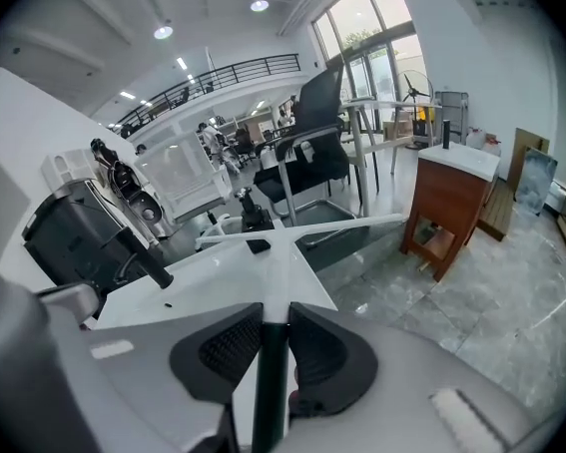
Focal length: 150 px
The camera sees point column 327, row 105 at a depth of 62.3 cm.
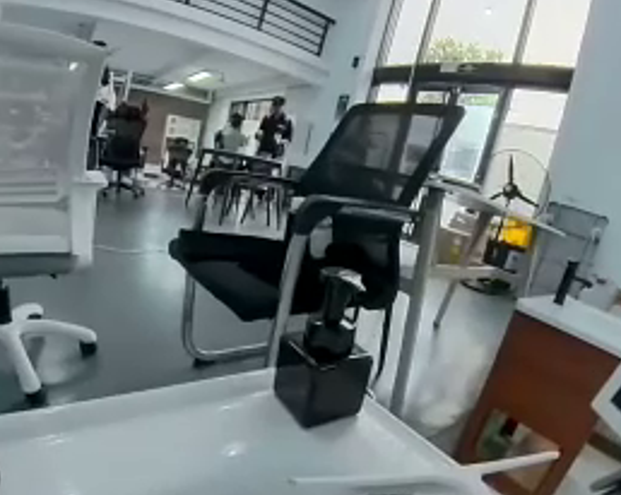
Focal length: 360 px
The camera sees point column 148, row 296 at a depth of 164.1 cm.
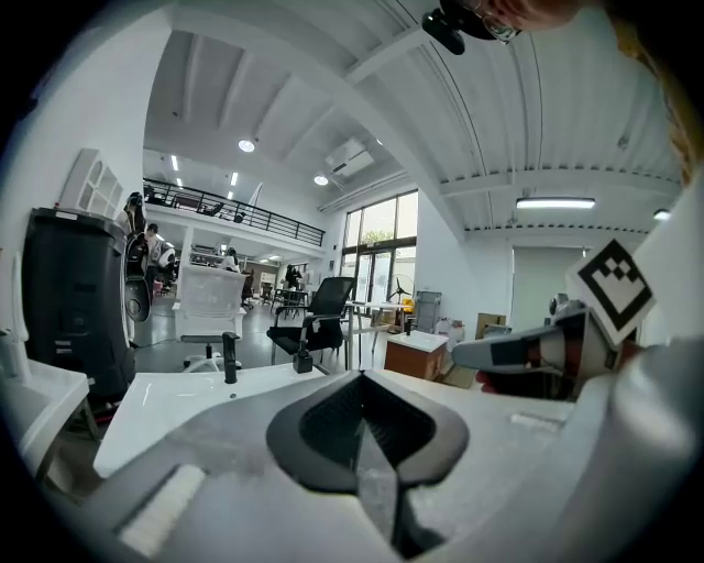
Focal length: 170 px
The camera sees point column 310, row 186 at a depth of 581.0 cm.
